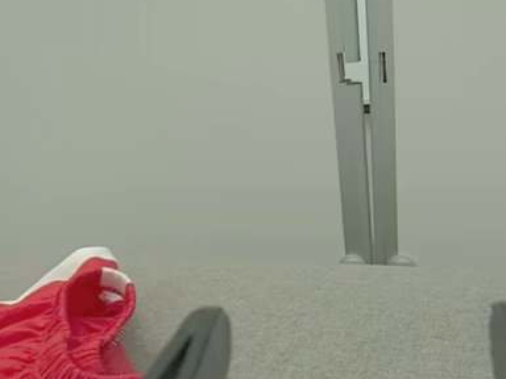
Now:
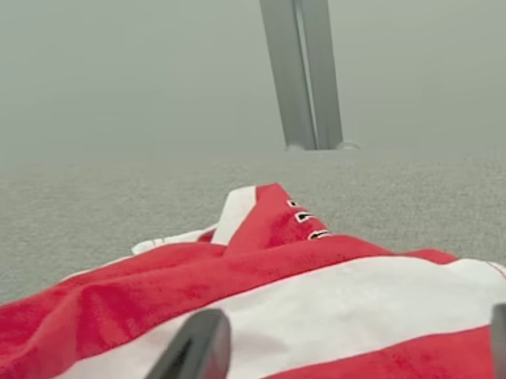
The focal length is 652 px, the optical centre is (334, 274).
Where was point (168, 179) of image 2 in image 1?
[259, 283]
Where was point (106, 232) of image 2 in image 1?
hidden
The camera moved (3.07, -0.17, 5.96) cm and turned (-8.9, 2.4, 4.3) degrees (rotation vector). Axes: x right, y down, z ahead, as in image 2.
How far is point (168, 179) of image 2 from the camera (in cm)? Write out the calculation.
In image 1: (259, 283)
Lens distortion: small
Without the rotation = (259, 283) rotated by (8.9, -2.4, -4.3) degrees = (227, 188)
Parallax in x = 227 - 168 = 59 px
Pixels from centre = 227 - 334 = -107 px
Depth = (focal length * move right - pixels from centre * move ahead) / parallax = (652 * 3.07 - (-107) * 5.96) / 59 = (2001.64 - (-637.72)) / 59 = 2639.36 / 59 = 44.7 cm
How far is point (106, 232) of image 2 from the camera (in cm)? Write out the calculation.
In image 1: hidden, so can't triangulate
Estimated depth ≈ 38.3 cm
